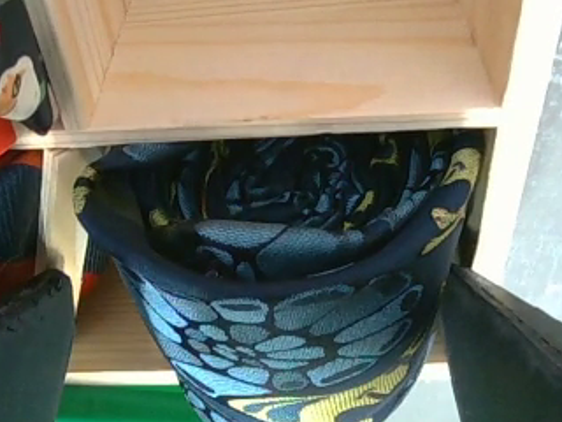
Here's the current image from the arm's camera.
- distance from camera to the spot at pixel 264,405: 13.4 cm
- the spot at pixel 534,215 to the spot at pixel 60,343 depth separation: 7.1 cm
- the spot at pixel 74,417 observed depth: 17.0 cm
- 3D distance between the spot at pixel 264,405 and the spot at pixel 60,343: 4.3 cm
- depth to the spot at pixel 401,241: 11.6 cm
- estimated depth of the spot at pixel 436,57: 12.8 cm
